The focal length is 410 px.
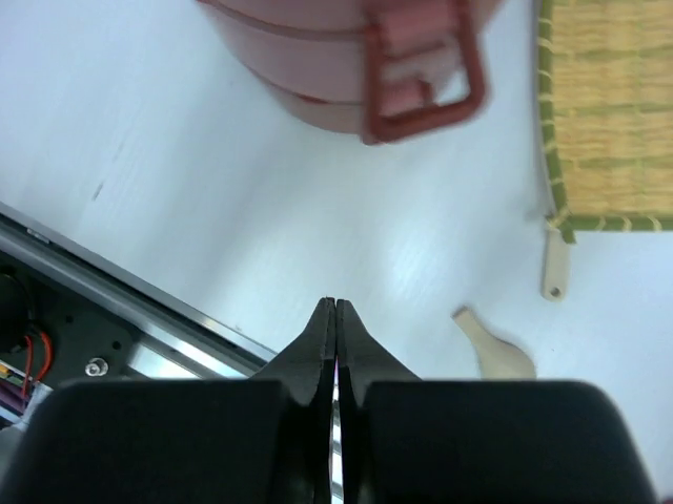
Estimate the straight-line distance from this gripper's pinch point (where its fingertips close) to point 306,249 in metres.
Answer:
0.141

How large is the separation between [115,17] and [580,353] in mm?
396

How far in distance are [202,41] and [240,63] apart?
31 mm

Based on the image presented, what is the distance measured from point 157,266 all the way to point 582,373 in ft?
1.007

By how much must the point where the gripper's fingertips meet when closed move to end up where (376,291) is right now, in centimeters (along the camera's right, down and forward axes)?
(2.7, 0.5, 13.6)

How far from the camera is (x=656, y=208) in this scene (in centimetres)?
26.1

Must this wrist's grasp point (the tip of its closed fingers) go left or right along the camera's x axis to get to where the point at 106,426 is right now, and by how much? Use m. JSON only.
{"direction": "left", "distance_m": 0.017}

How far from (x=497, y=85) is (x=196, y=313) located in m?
0.260

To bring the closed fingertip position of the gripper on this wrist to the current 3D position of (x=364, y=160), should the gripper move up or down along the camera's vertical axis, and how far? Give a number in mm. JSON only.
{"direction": "up", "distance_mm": 85}

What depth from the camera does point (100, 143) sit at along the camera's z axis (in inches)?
11.44

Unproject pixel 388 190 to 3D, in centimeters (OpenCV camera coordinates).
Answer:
(3.2, -4.5, 27.9)

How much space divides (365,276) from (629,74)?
0.213 m

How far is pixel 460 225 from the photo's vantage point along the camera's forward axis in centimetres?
27.8

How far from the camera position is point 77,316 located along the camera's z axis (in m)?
0.292

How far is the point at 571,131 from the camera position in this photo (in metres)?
0.261

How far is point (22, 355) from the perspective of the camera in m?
0.295

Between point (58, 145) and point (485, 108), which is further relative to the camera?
point (58, 145)

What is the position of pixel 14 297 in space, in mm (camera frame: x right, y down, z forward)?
(-224, 28, 279)

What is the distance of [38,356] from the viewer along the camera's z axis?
0.967 feet

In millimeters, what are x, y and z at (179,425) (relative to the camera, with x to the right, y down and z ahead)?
(-13, 13, 32)

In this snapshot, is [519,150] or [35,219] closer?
[519,150]

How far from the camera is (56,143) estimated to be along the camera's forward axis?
0.293 metres

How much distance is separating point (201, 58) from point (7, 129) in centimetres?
15.2

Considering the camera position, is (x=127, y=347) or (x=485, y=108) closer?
(x=485, y=108)

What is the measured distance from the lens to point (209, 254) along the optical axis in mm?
292
